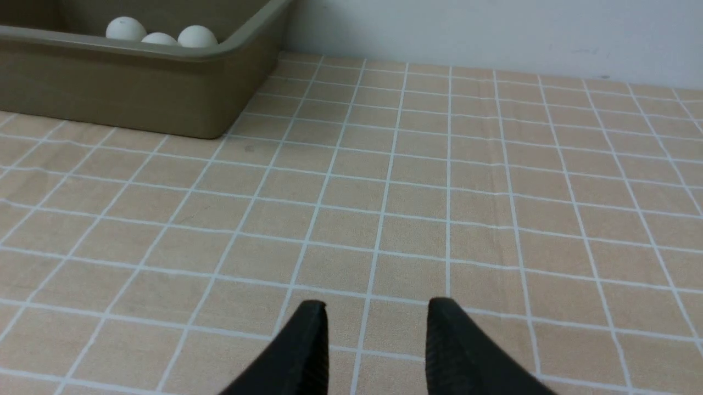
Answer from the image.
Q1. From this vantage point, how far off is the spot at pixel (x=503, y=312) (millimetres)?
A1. 300 millimetres

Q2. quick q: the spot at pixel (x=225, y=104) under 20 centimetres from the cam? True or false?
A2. false

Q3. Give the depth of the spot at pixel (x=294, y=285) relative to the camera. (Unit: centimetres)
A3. 31 centimetres

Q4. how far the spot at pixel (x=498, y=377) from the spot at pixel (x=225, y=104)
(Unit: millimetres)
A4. 377 millimetres

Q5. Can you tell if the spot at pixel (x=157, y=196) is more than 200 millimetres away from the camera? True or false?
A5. true

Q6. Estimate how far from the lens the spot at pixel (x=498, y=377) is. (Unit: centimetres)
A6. 8 centimetres

